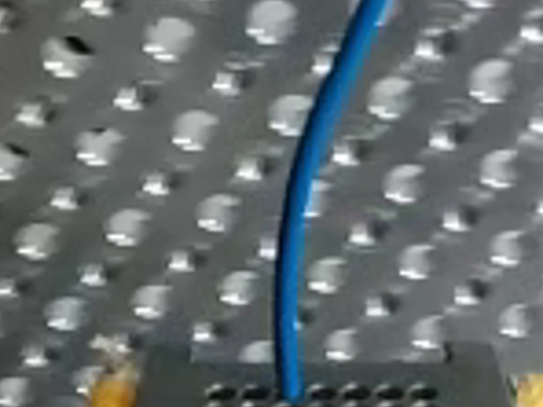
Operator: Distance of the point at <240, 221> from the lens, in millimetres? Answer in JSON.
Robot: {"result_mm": 236}
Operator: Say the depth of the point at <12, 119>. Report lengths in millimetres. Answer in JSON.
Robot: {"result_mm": 224}
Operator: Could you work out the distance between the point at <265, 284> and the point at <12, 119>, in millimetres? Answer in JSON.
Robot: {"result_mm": 65}
